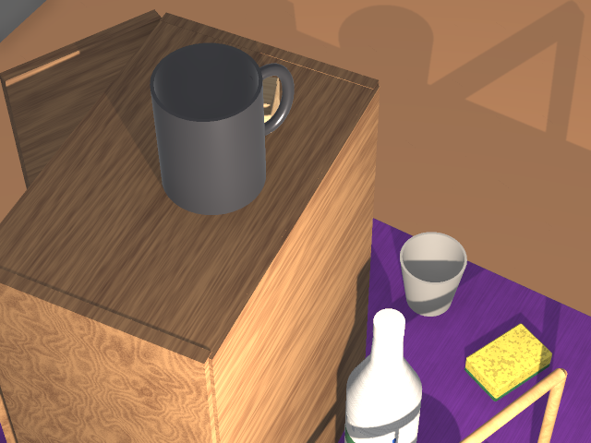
The depth of the cup at (x=431, y=266) exceeds that of point (x=281, y=401) by 0.4 m.
The depth of point (x=334, y=36) exceeds that of point (x=226, y=47) by 1.8 m.
The depth of the bottle at (x=383, y=389) exceeds that of the mug at (x=219, y=147) by 0.3 m.
